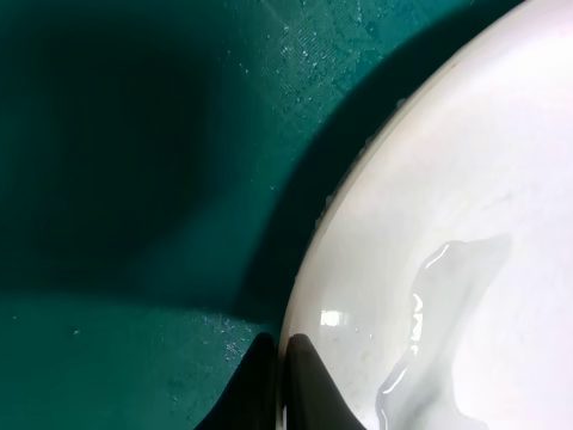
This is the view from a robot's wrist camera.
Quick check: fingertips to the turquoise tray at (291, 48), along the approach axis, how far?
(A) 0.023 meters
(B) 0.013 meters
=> A
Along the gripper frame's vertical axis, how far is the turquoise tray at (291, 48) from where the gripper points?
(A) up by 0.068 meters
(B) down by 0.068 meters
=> A
